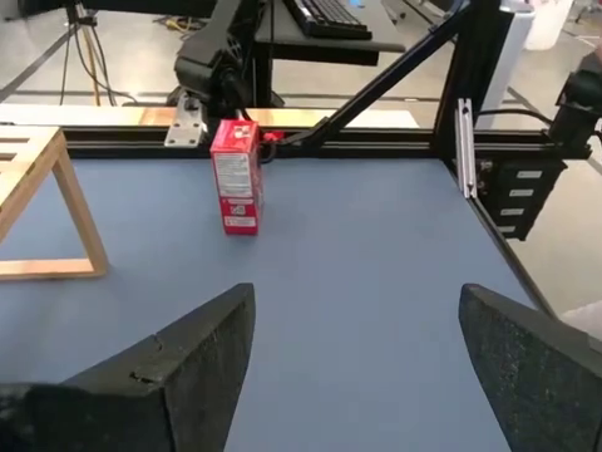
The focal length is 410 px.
### What's the depth to the point at column 417, row 397?
[a] 59.5 centimetres
[b] 35.7 centimetres
[b]

### Checking: how far is the point at column 156, row 153 from the point at column 14, row 318?
[a] 30.5 centimetres
[b] 55.2 centimetres
[c] 9.3 centimetres
[d] 16.8 centimetres
[a]

### Of the point at column 163, row 44 and the point at column 301, row 271, which is a longer way from the camera?
[a] the point at column 163, row 44
[b] the point at column 301, row 271
[a]

### If I'm looking through this camera, how far away is the point at column 58, row 274?
[a] 44.1 centimetres
[b] 28.2 centimetres
[c] 18.0 centimetres
[d] 11.5 centimetres
[a]

